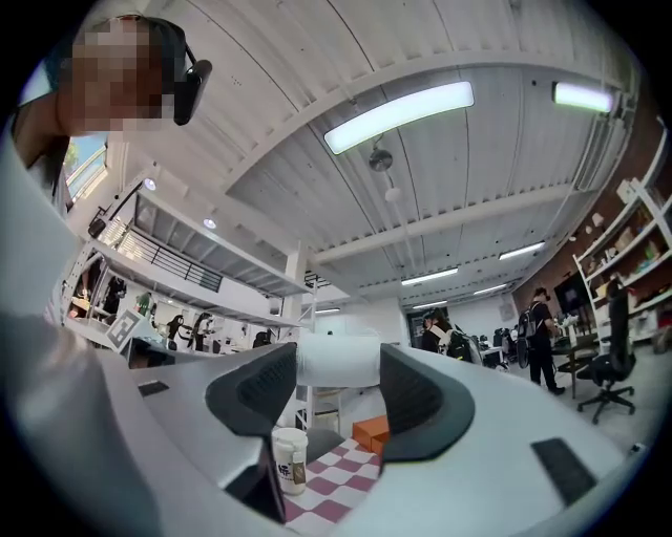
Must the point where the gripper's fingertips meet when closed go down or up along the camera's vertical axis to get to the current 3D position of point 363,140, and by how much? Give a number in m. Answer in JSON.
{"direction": "up", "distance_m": 1.048}

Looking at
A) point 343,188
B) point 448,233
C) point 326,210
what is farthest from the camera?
point 448,233

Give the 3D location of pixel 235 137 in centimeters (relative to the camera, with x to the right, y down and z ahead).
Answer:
(-107.9, -136.1, 122.1)

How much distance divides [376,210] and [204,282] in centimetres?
798.9

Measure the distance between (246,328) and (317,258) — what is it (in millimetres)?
3244

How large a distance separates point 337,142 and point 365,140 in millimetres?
225

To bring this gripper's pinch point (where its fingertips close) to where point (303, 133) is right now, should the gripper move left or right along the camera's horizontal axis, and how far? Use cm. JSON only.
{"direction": "left", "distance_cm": 32.8}

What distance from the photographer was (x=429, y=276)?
3.07 metres

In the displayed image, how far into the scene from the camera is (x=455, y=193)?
1.78 meters

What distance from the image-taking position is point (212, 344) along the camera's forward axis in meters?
3.82

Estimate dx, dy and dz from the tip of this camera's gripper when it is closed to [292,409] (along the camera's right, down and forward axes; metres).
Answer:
(-0.424, 1.311, 1.060)

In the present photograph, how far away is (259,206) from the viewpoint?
6.854 feet

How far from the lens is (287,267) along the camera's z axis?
2602 millimetres

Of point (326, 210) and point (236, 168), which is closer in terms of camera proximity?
point (236, 168)

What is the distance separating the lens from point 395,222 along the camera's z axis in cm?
238.7

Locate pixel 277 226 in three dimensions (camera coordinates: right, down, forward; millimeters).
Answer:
(-950, -639, 2371)

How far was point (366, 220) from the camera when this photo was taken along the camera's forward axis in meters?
2.37

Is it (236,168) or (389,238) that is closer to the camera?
(236,168)

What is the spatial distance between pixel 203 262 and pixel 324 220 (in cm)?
172.6

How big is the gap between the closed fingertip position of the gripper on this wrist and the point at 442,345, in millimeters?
1457

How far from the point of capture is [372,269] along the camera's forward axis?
376.4 centimetres

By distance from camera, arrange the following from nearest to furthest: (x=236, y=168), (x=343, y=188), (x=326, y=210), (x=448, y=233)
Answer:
(x=236, y=168), (x=343, y=188), (x=326, y=210), (x=448, y=233)

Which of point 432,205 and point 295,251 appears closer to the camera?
point 432,205

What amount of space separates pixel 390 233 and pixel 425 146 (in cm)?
138.4

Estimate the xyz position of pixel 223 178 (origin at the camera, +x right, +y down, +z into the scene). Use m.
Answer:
(-1.466, -1.122, 1.609)

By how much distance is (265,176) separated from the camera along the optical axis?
1.68 meters

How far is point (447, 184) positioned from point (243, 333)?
5.80 m
